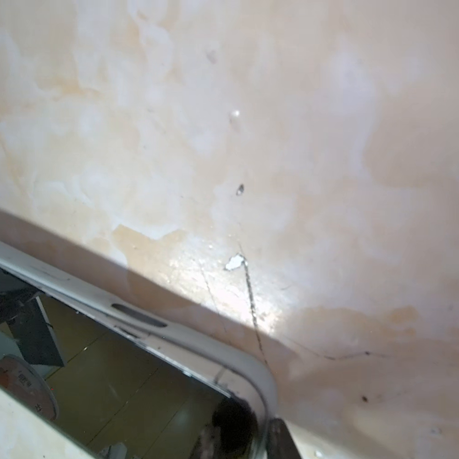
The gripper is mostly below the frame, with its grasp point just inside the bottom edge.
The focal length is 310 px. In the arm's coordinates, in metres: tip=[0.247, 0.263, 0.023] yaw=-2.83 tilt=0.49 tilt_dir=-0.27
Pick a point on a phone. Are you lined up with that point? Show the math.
Phone: at (115, 373)
Where the gripper would land: (238, 437)
Gap right in the image ≈ -0.048 m
Gap up in the image ≈ 0.009 m
Image right, in the arm's axes = (cos(yaw), sin(yaw)) = (cos(-2.83), sin(-2.83)) = (-0.952, -0.307)
Image up, in the arm's axes = (-sin(yaw), cos(yaw)) = (0.307, -0.952)
Move = gap right × image right + gap up × image up = -0.048 × (-0.952, -0.307) + 0.009 × (0.307, -0.952) = (0.048, 0.006) m
New position = tip + move = (0.247, 0.263) + (0.048, 0.006) = (0.295, 0.269) m
Distance to move = √(0.048² + 0.006²) = 0.048 m
Lined up (within 0.02 m)? 0.048 ≥ 0.02, so no
